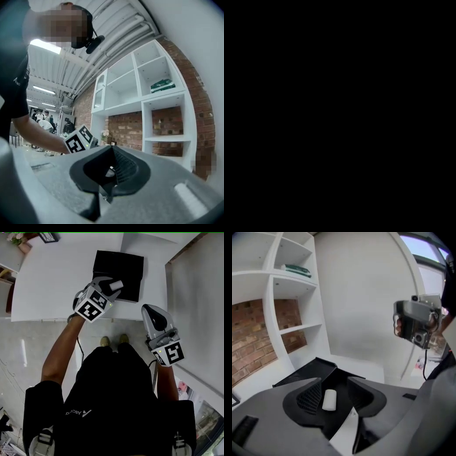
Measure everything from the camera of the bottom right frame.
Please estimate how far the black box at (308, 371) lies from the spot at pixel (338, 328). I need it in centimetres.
Roughly 58.9 centimetres
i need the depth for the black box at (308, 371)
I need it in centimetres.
Roughly 24.9 centimetres
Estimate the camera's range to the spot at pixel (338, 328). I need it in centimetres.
Roughly 74.3 centimetres
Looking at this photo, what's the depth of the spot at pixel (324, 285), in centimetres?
Roughly 59.3 centimetres
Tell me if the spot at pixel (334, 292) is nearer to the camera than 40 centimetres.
No
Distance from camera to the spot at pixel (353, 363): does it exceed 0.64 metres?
No
